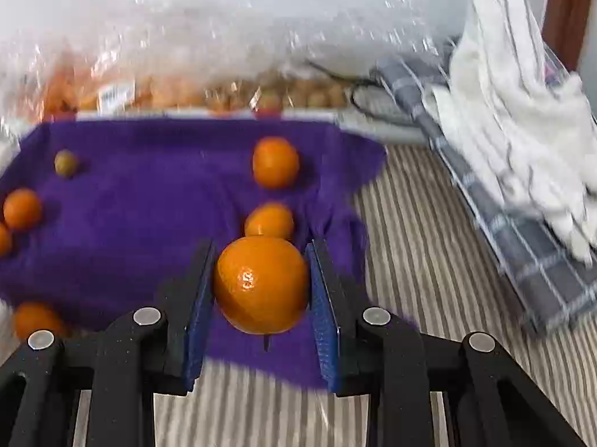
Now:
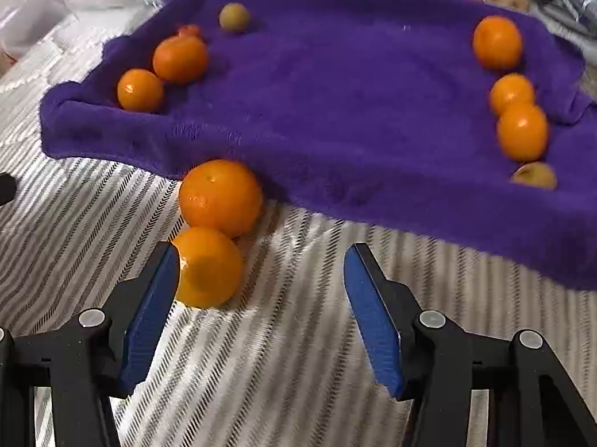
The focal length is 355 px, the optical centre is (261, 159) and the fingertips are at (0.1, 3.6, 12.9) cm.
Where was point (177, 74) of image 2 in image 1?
[21, 223]
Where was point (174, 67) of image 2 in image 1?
[18, 219]
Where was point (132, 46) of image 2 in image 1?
out of view
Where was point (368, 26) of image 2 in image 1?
[172, 157]
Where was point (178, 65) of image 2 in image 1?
[20, 216]
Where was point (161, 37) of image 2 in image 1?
[9, 189]
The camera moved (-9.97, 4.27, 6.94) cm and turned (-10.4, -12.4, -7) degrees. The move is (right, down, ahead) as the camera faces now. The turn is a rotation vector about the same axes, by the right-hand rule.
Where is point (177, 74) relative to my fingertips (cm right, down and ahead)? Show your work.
In image 1: (21, 223)
Lens distortion: too large to triangulate
Depth by eye ~ 23.7 cm
Right of the camera ~ -5.8 cm
Down from the camera ~ -5.9 cm
Offset = (right, down, depth) - fingertips = (-5.8, -5.9, 23.7) - (0.1, 3.6, 12.9) = (-5.9, -9.5, 10.8) cm
Between the fingers? no
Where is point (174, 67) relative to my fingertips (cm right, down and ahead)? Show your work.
In image 1: (18, 219)
Lens distortion: too large to triangulate
Depth by eye ~ 23.5 cm
Right of the camera ~ -6.0 cm
Down from the camera ~ -6.3 cm
Offset = (right, down, depth) - fingertips = (-6.0, -6.3, 23.5) - (0.1, 3.6, 12.9) = (-6.1, -9.9, 10.6) cm
Between the fingers? no
